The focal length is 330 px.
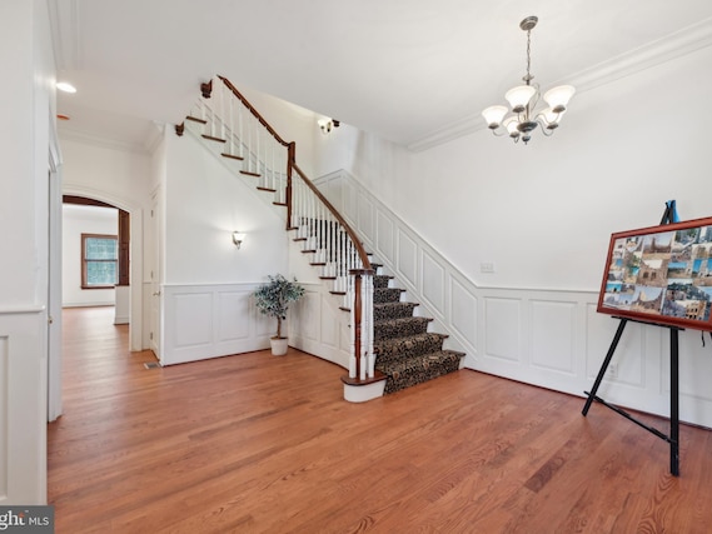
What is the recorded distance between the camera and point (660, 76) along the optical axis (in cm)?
259

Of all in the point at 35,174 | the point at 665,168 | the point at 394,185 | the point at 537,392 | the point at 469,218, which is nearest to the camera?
the point at 35,174

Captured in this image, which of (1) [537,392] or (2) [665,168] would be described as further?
(1) [537,392]

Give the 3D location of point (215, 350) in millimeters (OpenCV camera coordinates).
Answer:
(-1935, 1165, 4651)

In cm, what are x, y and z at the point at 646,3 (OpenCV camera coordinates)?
(191, -174, 210)

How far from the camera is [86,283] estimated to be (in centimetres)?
1121

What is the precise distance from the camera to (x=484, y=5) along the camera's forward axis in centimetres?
211

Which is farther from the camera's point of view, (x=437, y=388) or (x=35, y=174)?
(x=437, y=388)

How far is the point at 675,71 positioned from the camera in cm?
252

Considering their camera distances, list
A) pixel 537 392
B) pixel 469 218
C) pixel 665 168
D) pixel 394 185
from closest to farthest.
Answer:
pixel 665 168
pixel 537 392
pixel 469 218
pixel 394 185

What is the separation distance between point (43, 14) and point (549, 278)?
427cm

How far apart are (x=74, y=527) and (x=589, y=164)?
14.1ft

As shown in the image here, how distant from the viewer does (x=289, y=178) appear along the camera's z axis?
17.3 feet

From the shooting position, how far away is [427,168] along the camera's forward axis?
443 cm

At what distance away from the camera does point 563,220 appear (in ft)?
10.2

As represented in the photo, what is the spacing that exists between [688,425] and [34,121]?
461cm

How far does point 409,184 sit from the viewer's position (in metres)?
4.68

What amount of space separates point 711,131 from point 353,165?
437cm

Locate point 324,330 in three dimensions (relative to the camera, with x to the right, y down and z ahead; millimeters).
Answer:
(-417, 870, 4507)

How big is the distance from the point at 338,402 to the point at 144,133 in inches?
174

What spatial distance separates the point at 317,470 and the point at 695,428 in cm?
285

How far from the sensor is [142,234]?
201 inches

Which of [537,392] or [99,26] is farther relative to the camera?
[537,392]
